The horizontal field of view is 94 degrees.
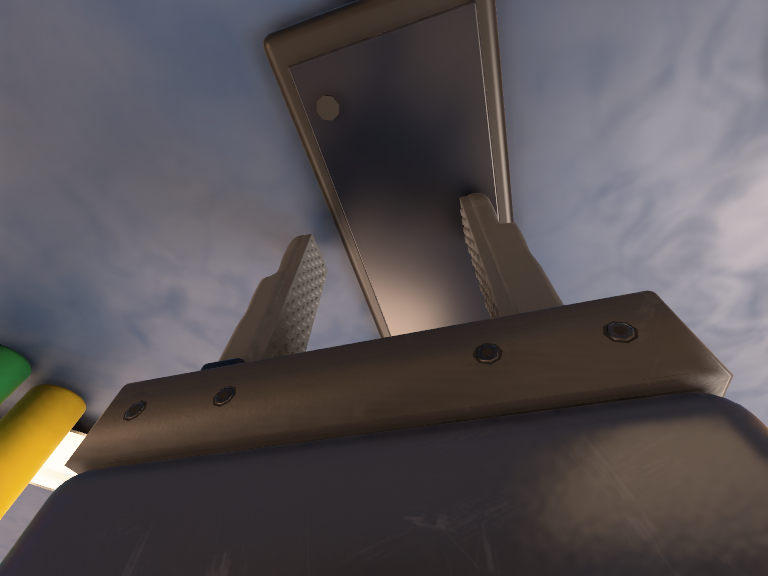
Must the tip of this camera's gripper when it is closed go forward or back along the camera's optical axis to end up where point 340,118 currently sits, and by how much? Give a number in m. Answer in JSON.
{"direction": "back", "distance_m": 0.028}

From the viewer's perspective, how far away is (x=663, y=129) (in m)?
0.136

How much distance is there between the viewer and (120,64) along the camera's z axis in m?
0.127

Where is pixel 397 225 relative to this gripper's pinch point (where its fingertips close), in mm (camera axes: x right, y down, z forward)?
(3, -4, -3)

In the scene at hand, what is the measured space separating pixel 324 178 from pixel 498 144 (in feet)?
0.220

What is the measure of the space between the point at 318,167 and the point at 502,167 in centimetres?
7.1

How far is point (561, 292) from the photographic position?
183 millimetres

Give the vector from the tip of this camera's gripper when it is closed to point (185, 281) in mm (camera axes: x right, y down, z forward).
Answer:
(-103, 19, 28)

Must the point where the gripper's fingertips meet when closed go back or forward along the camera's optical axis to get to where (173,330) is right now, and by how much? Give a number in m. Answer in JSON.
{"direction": "forward", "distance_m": 0.049}

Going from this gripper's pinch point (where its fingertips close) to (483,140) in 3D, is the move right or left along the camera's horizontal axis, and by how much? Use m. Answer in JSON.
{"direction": "right", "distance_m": 0.034}

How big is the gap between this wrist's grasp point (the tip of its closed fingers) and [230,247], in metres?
0.077

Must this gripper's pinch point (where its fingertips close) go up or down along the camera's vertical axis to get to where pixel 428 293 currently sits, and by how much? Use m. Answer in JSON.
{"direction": "down", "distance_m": 0.025}

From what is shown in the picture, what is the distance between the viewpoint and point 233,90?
13.1 cm

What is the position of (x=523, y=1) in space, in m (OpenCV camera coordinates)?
(0.044, -0.091, 0.114)

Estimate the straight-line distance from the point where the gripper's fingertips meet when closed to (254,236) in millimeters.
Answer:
63

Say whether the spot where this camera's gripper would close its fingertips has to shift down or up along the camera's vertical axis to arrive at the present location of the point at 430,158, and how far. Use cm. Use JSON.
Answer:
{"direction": "up", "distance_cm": 2.6}

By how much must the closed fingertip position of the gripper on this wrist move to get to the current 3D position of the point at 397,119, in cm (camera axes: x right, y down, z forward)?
(0.3, -3.7, -2.8)

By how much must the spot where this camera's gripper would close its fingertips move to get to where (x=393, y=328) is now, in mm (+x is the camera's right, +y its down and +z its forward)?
(3, 43, 32)

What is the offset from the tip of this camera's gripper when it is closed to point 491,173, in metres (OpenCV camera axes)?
(0.039, -0.021, -0.017)

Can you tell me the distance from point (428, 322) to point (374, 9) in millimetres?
129
